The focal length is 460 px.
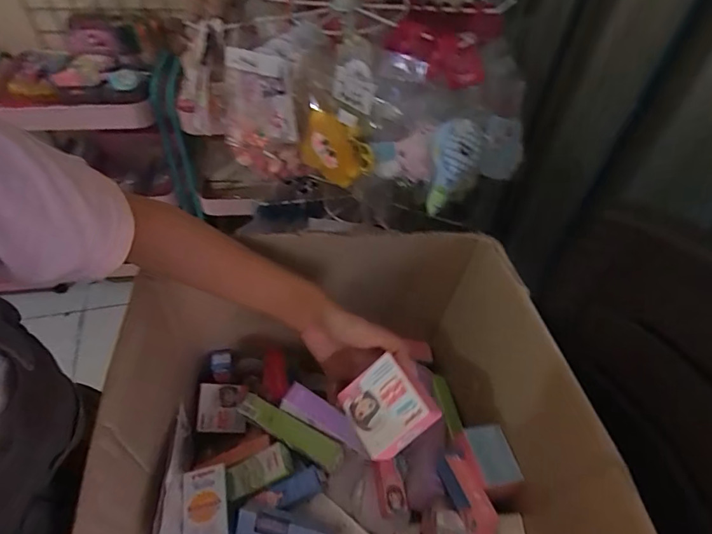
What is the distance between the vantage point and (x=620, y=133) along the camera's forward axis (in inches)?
21.25

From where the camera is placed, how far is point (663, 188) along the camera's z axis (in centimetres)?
57.7

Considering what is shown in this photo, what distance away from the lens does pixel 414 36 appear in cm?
47.6

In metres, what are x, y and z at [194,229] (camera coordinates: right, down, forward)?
(-0.140, -0.033, 0.399)

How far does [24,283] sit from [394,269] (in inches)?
12.85

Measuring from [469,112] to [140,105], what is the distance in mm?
790

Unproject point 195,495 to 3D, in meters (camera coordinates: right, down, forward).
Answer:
(-0.159, 0.227, 0.458)

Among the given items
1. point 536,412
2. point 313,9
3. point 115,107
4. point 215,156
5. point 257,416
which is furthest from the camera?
point 215,156

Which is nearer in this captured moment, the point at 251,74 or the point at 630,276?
the point at 630,276

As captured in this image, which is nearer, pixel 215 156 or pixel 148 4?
pixel 148 4

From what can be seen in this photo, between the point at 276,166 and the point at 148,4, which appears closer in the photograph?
the point at 276,166

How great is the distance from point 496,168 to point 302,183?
411 mm

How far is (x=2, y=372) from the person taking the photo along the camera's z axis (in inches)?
9.20

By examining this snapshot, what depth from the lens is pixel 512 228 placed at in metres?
0.984

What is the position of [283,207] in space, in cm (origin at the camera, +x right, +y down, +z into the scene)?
(-12.6, -10.3, 79.7)

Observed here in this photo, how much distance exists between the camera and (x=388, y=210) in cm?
77.7

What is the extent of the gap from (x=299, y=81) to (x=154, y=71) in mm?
799

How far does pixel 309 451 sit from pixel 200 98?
1.375 ft

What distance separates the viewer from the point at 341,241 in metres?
0.473

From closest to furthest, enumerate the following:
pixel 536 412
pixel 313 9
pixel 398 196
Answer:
1. pixel 536 412
2. pixel 313 9
3. pixel 398 196

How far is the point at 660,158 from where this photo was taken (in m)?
0.551

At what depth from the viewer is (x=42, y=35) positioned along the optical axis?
1096mm

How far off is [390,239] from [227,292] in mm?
172
